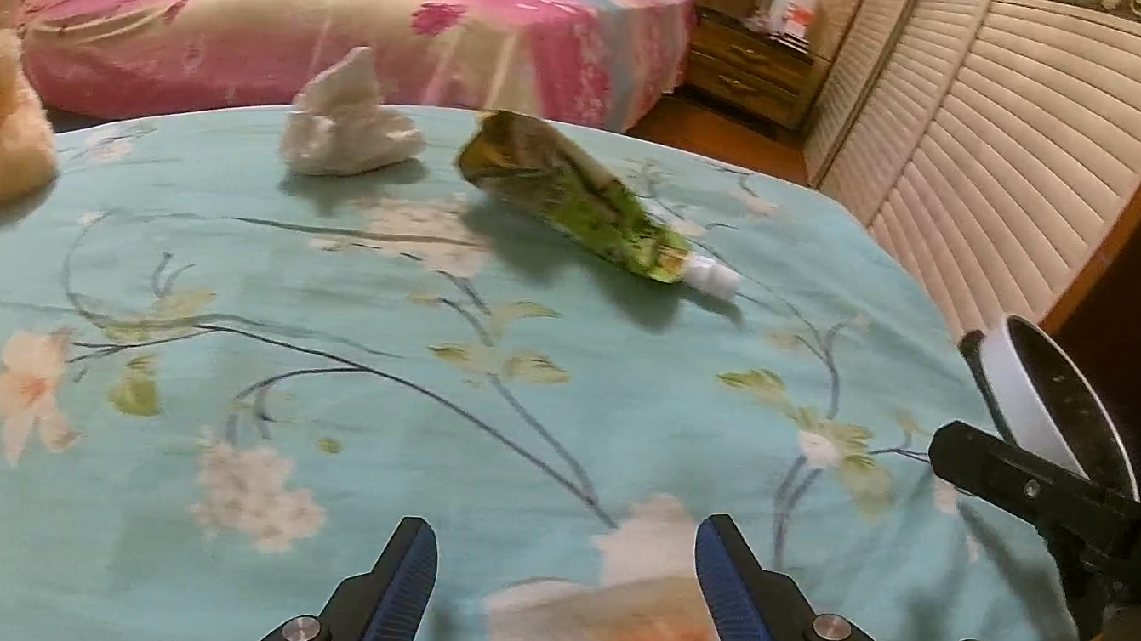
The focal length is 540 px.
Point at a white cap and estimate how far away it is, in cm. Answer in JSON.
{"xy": [711, 276], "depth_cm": 24.6}
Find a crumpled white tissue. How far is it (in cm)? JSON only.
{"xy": [348, 121], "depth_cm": 22.6}
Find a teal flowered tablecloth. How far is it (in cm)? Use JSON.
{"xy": [389, 405], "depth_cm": 17.2}
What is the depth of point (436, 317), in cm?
20.3
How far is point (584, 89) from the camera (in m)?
0.759
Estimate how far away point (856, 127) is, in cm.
138.5
